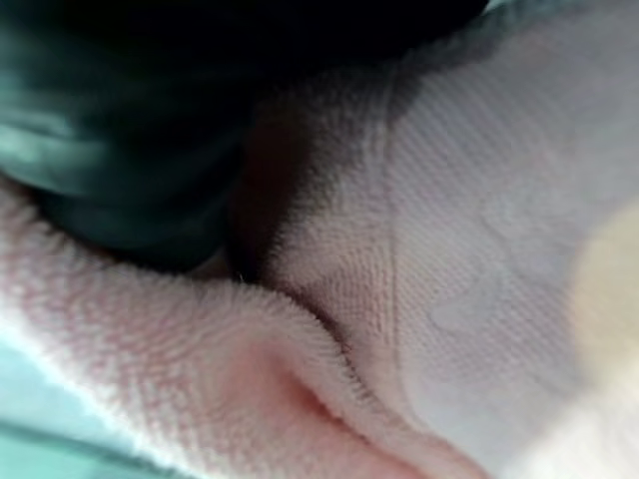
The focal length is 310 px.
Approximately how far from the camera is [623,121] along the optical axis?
7.8cm

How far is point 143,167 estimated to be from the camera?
0.235 ft

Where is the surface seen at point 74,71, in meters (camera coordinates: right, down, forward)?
(-0.041, -0.033, 0.056)

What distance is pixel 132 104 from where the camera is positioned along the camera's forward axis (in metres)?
0.06

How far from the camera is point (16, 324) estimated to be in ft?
0.23

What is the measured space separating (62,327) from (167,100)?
5.6cm

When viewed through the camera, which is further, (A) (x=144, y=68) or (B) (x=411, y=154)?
(B) (x=411, y=154)

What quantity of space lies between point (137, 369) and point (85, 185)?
4.4 cm

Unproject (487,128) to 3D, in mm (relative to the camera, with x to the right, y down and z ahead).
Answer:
(49, -34, 85)

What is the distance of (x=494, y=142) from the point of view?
85 millimetres

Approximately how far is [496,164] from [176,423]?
108 mm

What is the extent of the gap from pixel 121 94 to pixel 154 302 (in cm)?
4.7

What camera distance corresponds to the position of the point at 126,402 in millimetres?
76

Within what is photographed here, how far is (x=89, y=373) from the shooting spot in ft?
0.24

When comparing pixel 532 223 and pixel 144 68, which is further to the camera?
pixel 532 223

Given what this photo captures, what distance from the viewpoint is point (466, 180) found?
87 mm

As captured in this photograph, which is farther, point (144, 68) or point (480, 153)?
point (480, 153)

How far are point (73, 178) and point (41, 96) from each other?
1.6 cm

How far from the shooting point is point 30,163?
6.6 centimetres

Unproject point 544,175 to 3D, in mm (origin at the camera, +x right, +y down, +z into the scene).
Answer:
(65, -22, 85)

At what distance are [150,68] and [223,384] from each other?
73 mm
